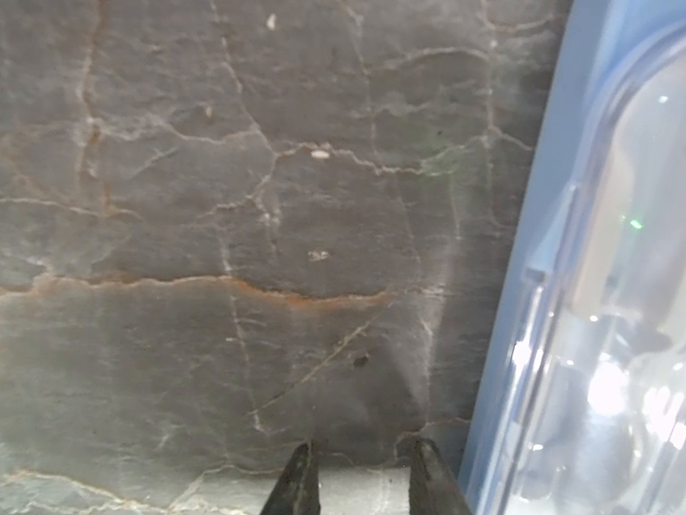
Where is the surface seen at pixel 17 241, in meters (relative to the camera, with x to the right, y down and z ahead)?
(-0.062, -0.003, 0.082)

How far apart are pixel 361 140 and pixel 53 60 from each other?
5.5cm

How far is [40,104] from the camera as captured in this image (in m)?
0.07

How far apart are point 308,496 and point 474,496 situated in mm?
43

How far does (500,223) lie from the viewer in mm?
82

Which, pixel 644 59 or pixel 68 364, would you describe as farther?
pixel 68 364

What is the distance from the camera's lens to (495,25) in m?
0.07

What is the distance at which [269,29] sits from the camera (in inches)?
2.76

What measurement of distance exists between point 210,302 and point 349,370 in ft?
0.11

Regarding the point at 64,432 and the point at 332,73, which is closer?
the point at 332,73

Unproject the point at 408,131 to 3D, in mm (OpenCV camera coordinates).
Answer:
(13, -22, 76)

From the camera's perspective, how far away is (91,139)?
76 millimetres

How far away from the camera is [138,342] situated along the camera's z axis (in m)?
0.09

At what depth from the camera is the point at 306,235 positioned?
0.08 metres

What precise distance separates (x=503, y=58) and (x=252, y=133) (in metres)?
0.05

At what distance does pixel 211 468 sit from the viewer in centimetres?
10.1

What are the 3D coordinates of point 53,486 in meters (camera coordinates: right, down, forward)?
(-0.067, 0.050, 0.101)

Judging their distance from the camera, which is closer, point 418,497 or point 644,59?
point 644,59

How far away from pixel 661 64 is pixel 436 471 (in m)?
0.08

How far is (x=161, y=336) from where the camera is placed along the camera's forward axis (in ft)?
0.29

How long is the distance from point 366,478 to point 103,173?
86 millimetres
